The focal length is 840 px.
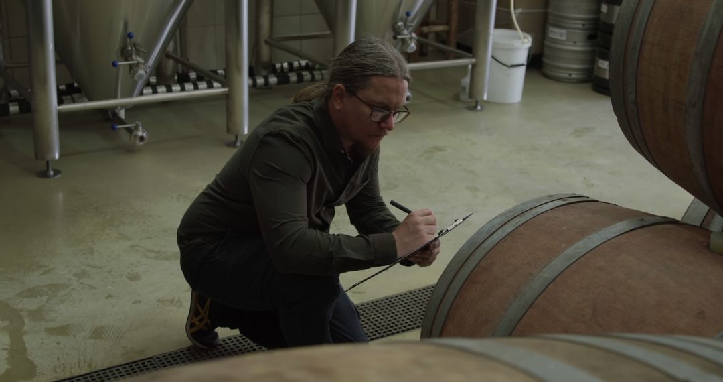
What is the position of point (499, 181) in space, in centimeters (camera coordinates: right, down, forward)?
(61, -4, 376)

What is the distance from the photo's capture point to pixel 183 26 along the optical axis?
4.84m

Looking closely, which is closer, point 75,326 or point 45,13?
point 75,326

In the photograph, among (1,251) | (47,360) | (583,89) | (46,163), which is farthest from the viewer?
(583,89)

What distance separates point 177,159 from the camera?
384 cm

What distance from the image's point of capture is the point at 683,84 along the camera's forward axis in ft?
5.06

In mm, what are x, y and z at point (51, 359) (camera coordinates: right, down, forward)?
(-845, 459, 2297)

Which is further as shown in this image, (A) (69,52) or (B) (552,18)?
(B) (552,18)

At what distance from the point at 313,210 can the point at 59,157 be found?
216cm

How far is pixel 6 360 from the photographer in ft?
7.43

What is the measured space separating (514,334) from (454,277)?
234mm

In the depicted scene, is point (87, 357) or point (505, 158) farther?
point (505, 158)

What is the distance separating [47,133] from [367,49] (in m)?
2.11

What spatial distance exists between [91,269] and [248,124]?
1592 mm

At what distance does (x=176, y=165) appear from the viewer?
148 inches

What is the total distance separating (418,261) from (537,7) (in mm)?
4162

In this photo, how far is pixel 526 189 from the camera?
3680 mm

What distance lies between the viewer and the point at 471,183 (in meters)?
3.73

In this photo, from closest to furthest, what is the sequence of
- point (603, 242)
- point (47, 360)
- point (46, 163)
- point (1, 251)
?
point (603, 242)
point (47, 360)
point (1, 251)
point (46, 163)

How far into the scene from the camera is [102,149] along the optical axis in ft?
12.9

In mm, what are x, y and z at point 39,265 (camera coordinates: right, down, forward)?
(-1071, 246, 2803)

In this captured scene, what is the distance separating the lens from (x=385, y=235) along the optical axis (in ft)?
6.27

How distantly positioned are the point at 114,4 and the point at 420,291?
186 cm
